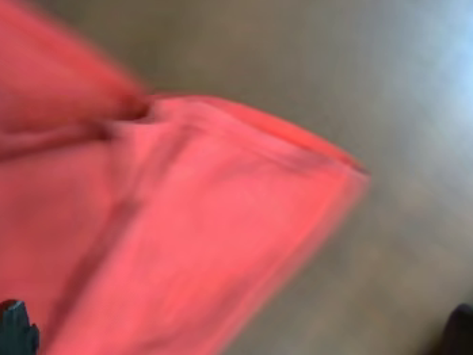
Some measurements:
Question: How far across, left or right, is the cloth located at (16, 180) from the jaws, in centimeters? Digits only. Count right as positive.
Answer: -13.8

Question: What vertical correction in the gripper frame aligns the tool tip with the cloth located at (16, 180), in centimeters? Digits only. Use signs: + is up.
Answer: -5.1

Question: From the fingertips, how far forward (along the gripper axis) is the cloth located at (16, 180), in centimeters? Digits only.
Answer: 17.0

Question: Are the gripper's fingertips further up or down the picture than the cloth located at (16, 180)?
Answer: down

